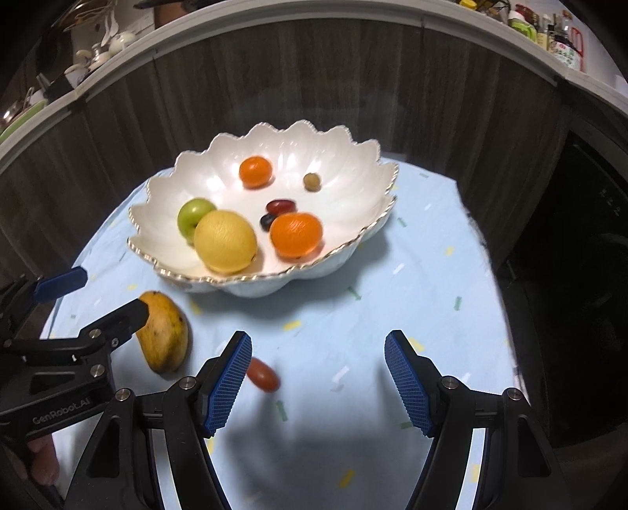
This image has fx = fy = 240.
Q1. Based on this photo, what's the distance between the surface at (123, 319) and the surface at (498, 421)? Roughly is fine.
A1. 18 centimetres

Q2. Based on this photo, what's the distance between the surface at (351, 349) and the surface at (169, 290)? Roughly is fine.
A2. 18 centimetres

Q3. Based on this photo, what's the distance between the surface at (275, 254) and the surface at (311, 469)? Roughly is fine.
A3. 18 centimetres

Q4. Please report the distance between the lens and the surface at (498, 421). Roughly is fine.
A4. 5 centimetres

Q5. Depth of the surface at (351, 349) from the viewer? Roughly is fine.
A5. 17 centimetres

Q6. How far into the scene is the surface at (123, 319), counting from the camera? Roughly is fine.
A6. 10 centimetres

